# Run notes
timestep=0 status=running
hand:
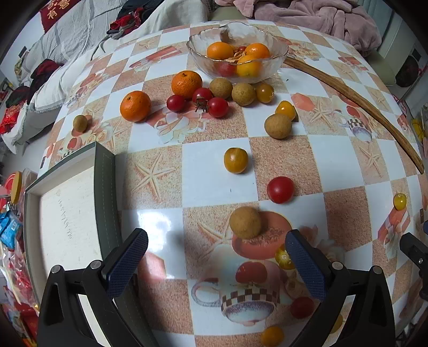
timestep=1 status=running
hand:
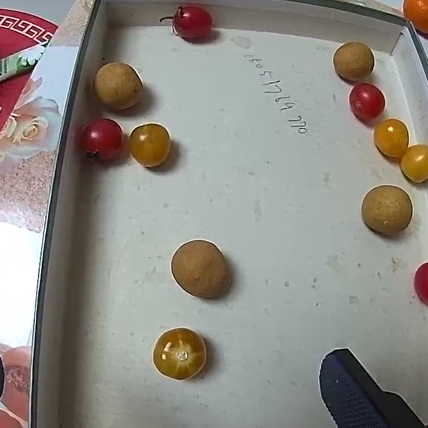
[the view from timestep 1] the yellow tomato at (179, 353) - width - 0.023 metres
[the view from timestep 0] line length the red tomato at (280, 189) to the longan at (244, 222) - 0.038 metres
